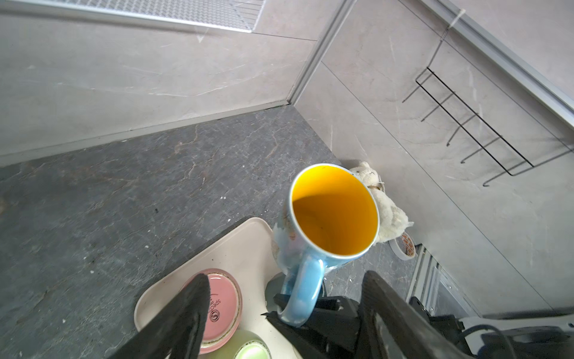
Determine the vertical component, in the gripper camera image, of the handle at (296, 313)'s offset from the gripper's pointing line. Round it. down: 7 cm
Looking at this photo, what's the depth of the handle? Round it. 15 cm
